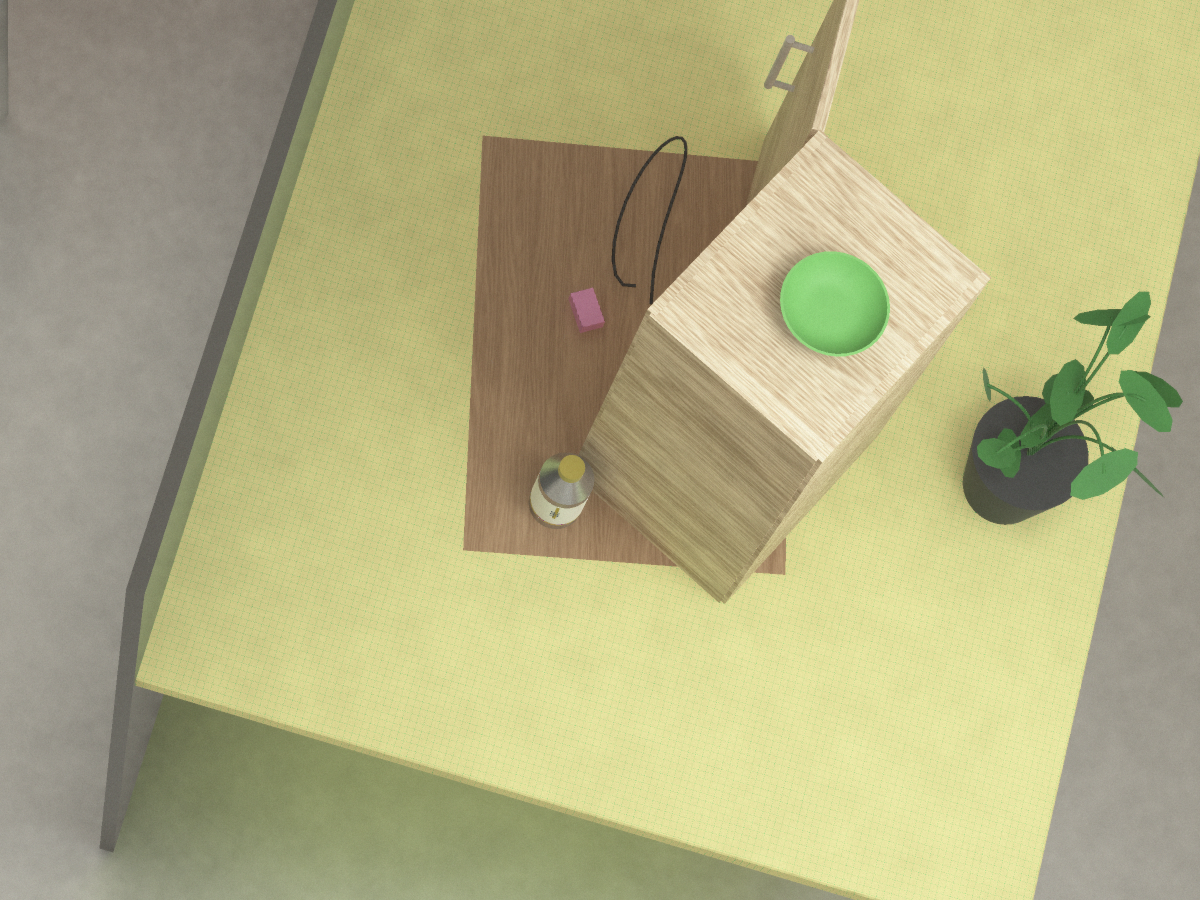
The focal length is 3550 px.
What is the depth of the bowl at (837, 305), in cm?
374.4
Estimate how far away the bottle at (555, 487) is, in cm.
414.2
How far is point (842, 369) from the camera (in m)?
3.743
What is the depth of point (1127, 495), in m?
5.345
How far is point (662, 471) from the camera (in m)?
4.032
